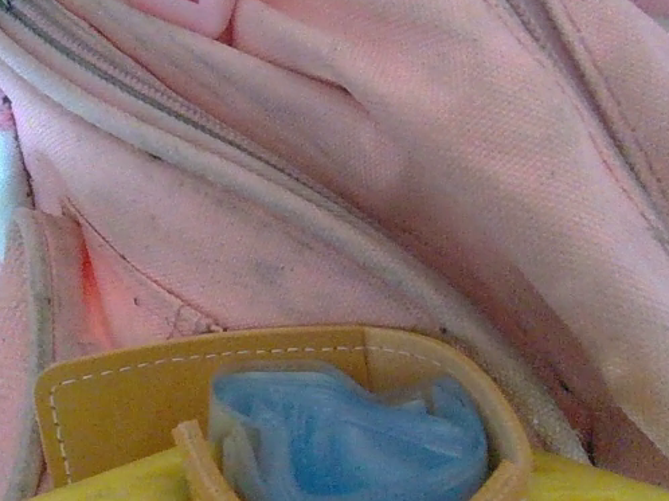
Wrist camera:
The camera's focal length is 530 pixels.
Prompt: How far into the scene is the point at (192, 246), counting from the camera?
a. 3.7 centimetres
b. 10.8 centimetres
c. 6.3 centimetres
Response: b.

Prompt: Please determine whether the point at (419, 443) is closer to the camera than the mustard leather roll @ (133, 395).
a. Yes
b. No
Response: a.

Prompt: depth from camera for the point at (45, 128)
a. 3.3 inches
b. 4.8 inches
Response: b.

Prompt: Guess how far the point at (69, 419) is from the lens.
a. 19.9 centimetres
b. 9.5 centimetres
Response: b.

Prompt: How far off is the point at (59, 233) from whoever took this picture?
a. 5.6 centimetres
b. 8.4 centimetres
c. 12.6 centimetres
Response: c.

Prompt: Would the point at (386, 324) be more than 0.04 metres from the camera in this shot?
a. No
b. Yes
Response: b.

